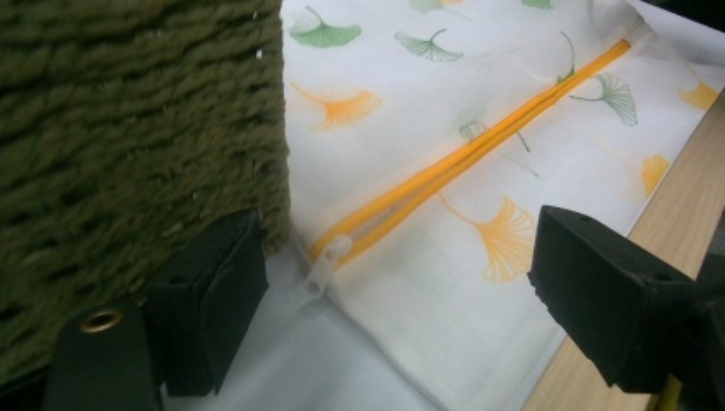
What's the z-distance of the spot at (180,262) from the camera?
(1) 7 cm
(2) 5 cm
(1)

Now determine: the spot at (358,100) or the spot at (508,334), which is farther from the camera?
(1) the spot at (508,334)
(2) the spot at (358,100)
(2)

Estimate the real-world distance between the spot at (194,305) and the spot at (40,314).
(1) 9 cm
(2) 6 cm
(2)

